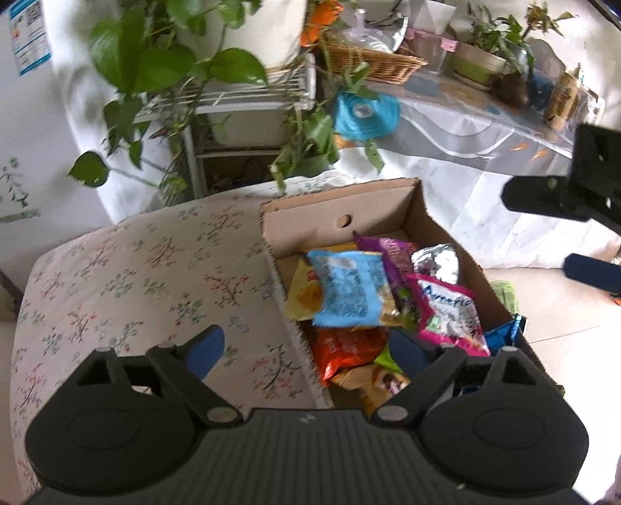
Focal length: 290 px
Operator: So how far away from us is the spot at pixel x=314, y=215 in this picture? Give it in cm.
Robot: 28.5cm
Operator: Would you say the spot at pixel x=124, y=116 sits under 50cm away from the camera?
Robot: yep
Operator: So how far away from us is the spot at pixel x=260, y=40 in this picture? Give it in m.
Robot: 0.258m
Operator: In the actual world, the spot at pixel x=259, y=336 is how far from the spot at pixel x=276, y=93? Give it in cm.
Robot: 27.6cm
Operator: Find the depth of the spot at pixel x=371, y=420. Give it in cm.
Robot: 5.6cm
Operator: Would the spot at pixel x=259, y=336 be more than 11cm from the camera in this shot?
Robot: yep
